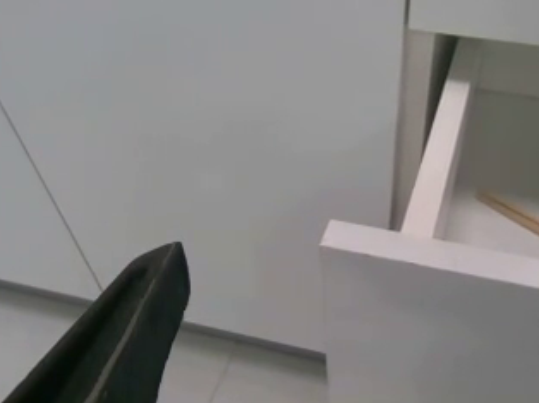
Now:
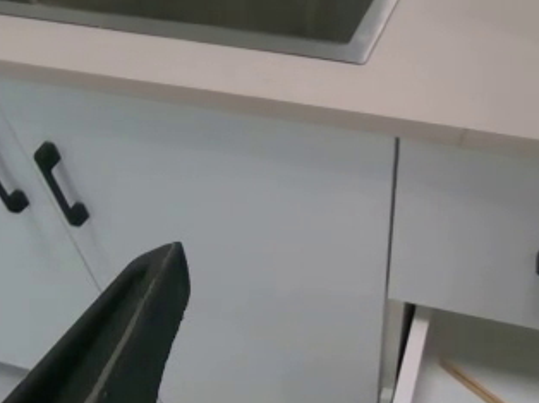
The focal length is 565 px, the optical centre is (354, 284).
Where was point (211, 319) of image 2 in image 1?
[153, 132]
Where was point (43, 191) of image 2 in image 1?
out of view
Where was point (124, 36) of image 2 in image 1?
out of view
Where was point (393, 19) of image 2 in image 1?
out of view
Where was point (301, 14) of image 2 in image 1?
out of view
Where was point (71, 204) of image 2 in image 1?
out of view
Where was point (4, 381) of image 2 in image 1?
out of view
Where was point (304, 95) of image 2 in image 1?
out of view
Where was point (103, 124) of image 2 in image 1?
out of view
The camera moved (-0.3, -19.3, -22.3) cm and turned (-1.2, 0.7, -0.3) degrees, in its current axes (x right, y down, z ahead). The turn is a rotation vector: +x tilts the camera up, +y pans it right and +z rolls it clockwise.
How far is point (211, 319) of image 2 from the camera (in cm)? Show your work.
Match in image 1: (153, 132)
Lens distortion: small
Without the rotation = (153, 132) rotated by (1.2, -0.7, 0.3) degrees = (145, 117)
Shift in y = 117 − 319 = -202 px
Pixels from centre = 117 − 284 = -167 px
Depth = (focal length × move down − pixels from centre × move ahead) ÷ shift = (565 × (-19.3) − (-167) × (-22.3)) ÷ (-202) = (-10904.5 − 3724.1) ÷ (-202) = -14628.6 ÷ (-202) = 72.4 cm
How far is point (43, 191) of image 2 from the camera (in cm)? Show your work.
Match in image 1: out of view, so can't triangulate
Depth by eye ≈ 62.0 cm
